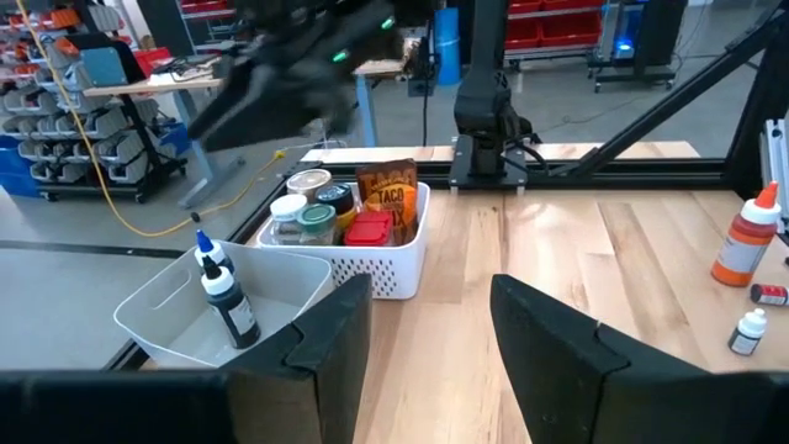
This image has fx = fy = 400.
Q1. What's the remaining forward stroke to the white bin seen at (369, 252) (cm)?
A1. ~29.9 centimetres

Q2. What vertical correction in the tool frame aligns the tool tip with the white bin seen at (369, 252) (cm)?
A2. down 11.9 centimetres

